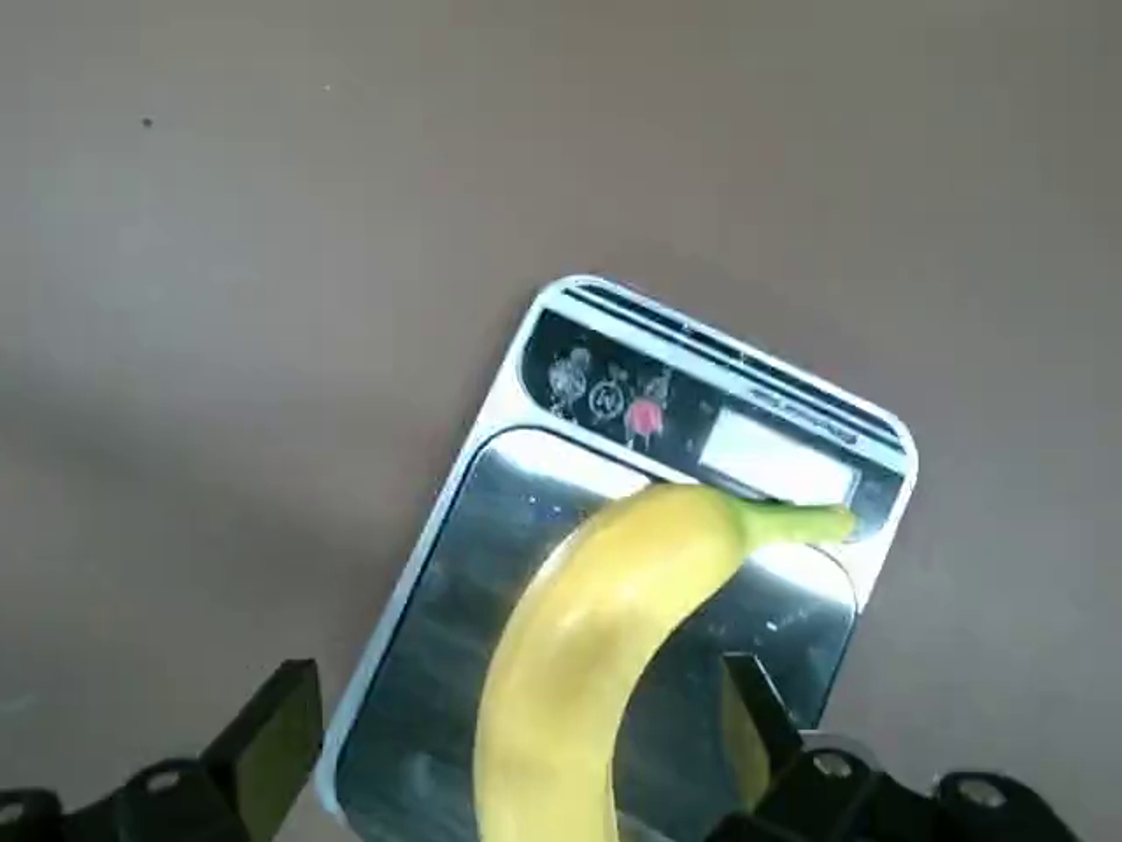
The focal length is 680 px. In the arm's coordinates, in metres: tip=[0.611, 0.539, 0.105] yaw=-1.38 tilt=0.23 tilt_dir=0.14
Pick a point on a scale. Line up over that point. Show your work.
Scale: at (617, 395)
Going straight down, the gripper lands at: (531, 635)
Gap right in the image ≈ 0.028 m
Gap up in the image ≈ 0.072 m
Image right, in the arm's axes = (cos(yaw), sin(yaw)) = (cos(-1.38), sin(-1.38)) = (0.190, -0.982)
Image up, in the arm's axes = (-sin(yaw), cos(yaw)) = (0.982, 0.190)
Move = gap right · image right + gap up · image up = 0.028 · (0.190, -0.982) + 0.072 · (0.982, 0.190) = (0.076, -0.014) m
Target = tip + move = (0.611, 0.539) + (0.076, -0.014) = (0.687, 0.525) m
Distance to move = √(0.076² + (-0.014)²) = 0.077 m
Lined up before moving (within 0.02 m)? 0.077 ≥ 0.02, so no
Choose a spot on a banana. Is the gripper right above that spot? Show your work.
Banana: at (598, 609)
Going straight down, the gripper lands at: (531, 635)
Gap right in the image ≈ 0.019 m
Gap up in the image ≈ 0.007 m
Image right, in the arm's axes = (cos(yaw), sin(yaw)) = (cos(-1.38), sin(-1.38)) = (0.190, -0.982)
Image up, in the arm's axes = (-sin(yaw), cos(yaw)) = (0.982, 0.190)
Move = gap right · image right + gap up · image up = 0.019 · (0.190, -0.982) + 0.007 · (0.982, 0.190) = (0.010, -0.017) m
Target = tip + move = (0.611, 0.539) + (0.010, -0.017) = (0.621, 0.522) m
Distance to move = √(0.010² + (-0.017)²) = 0.01972 m
Lined up (within 0.02 m)? 0.01972 < 0.02, so yes
